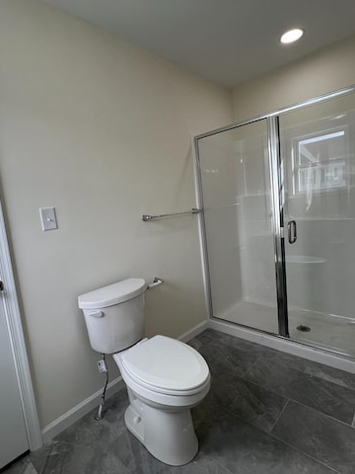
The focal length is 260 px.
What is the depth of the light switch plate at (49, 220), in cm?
135.7
